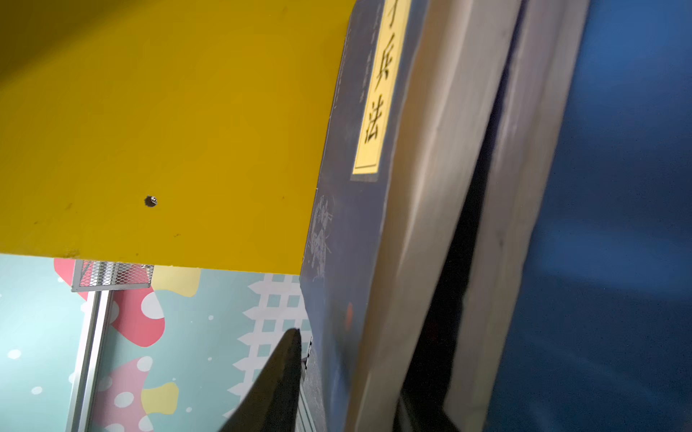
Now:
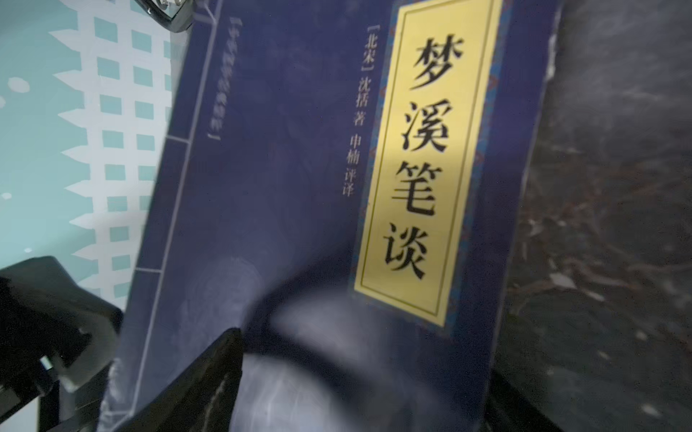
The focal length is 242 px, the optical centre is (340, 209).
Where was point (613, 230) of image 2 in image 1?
out of view
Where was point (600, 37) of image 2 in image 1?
out of view
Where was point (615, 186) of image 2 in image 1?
out of view
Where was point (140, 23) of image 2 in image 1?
hidden
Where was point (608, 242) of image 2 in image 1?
out of view
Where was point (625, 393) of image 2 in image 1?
out of view
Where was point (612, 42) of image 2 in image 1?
out of view
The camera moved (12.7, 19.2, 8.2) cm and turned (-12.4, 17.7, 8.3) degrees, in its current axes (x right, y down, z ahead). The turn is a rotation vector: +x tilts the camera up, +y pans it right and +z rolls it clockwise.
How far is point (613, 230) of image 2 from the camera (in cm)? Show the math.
Match in image 1: out of view, so can't triangulate
Depth: about 6.3 cm
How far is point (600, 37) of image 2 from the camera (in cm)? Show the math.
Match in image 1: out of view, so can't triangulate
Depth: about 6.2 cm
